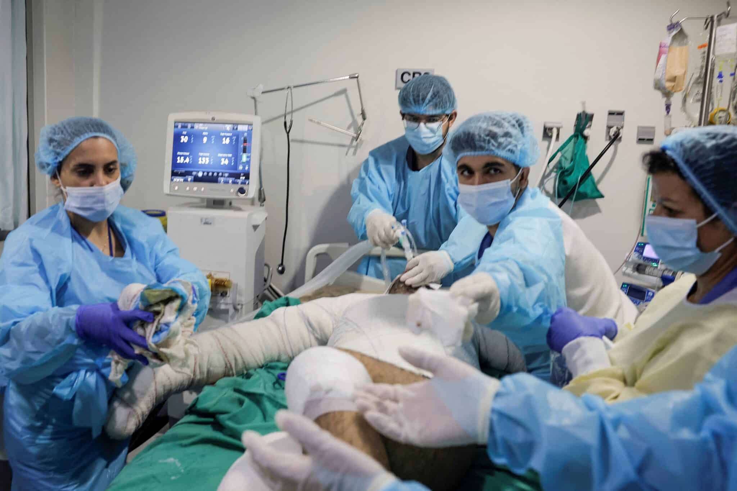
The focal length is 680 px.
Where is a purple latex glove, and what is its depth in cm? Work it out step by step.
Position in the image: (112, 327)
Endpoints: (77, 313), (147, 344)
Apparent size = sqrt((147 - 77)^2 + (344 - 313)^2) = 77 px
Actual size ≈ 17.0 cm
Depth = focal length * actual size / apparent size = 680 * 17.0 / 77 = 150.1 cm
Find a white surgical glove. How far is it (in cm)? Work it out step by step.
Position in the image: (432, 404)
Endpoints: (358, 407), (492, 400)
Apparent size = sqrt((492 - 358)^2 + (407 - 400)^2) = 134 px
Actual size ≈ 20.9 cm
Depth = focal length * actual size / apparent size = 680 * 20.9 / 134 = 106.1 cm
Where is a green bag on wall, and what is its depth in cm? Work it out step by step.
Position in the image: (575, 163)
Endpoints: (576, 115), (576, 200)
Apparent size = 200 - 115 = 85 px
Actual size ≈ 34.7 cm
Depth = focal length * actual size / apparent size = 680 * 34.7 / 85 = 277.6 cm
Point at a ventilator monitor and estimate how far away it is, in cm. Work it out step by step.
Position in the image: (212, 155)
Endpoints: (165, 158), (258, 151)
Apparent size = sqrt((258 - 165)^2 + (158 - 151)^2) = 93 px
Actual size ≈ 34.9 cm
Depth = focal length * actual size / apparent size = 680 * 34.9 / 93 = 255.2 cm
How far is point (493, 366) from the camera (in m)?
1.76
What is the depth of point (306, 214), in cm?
305.5
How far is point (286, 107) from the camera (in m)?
2.97
